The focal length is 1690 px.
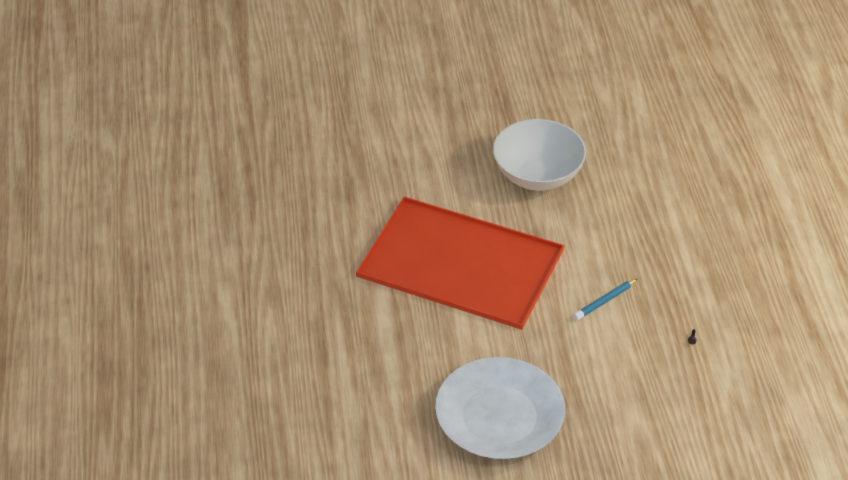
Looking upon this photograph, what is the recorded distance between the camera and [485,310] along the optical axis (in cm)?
281.0

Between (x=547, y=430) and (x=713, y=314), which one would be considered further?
(x=713, y=314)

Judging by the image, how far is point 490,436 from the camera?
262.5 centimetres

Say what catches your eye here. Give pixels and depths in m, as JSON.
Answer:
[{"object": "bowl", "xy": [539, 153], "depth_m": 3.073}, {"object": "plate", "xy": [500, 407], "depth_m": 2.665}]

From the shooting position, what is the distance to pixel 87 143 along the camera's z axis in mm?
3098

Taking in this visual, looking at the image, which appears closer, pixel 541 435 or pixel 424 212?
pixel 541 435

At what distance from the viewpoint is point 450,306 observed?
2.818 metres

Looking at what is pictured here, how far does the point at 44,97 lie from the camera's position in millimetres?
3187

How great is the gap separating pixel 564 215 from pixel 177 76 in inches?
31.94

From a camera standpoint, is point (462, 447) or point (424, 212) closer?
point (462, 447)

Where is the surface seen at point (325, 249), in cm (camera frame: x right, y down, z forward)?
(-17.0, 1.6, 291.1)

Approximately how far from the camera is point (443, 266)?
2880mm

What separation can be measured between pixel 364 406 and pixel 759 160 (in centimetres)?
90.9

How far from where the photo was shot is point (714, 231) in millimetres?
2945

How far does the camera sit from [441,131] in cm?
312.5

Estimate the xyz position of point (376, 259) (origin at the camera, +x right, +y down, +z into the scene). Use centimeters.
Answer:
(-8.1, 3.3, 289.1)

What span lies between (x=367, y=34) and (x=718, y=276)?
893 mm

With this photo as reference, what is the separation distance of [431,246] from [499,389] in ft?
1.101
